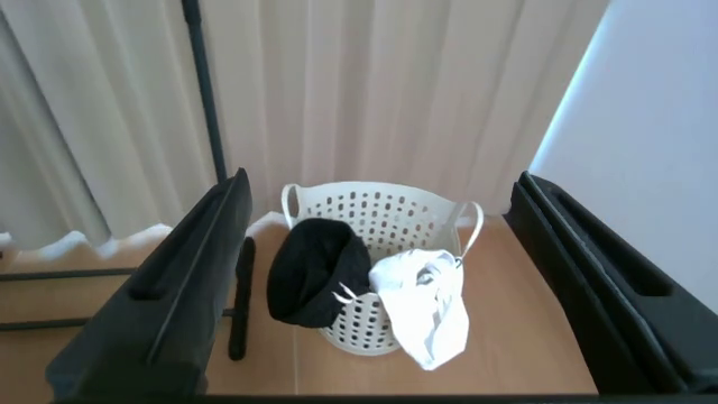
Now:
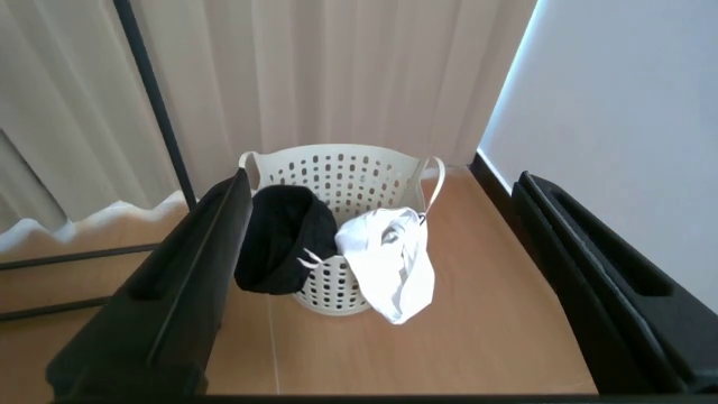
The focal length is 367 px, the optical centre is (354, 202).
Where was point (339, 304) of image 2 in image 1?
[366, 343]
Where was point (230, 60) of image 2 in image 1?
[281, 97]
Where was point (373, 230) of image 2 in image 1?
[407, 270]
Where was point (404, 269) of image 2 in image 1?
[437, 313]
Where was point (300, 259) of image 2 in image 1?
[334, 293]
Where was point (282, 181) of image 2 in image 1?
[318, 214]
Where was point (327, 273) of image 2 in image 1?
[358, 310]
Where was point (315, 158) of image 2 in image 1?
[353, 195]
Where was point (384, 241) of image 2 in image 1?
[418, 282]
